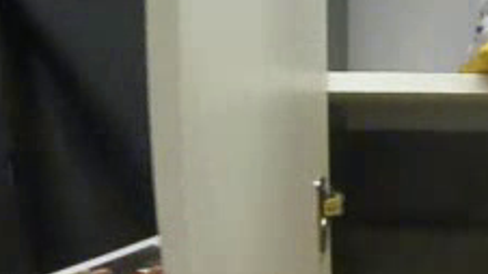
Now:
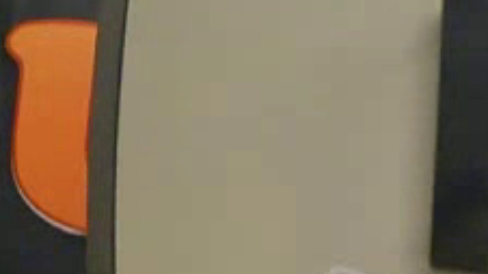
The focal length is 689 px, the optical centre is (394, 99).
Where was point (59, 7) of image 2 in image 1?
out of view
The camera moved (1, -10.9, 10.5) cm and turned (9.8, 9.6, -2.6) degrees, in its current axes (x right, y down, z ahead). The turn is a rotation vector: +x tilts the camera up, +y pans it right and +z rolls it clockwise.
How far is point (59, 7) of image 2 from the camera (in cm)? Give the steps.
Same point in image 1: out of view, so can't triangulate
Estimated depth ~ 83.0 cm
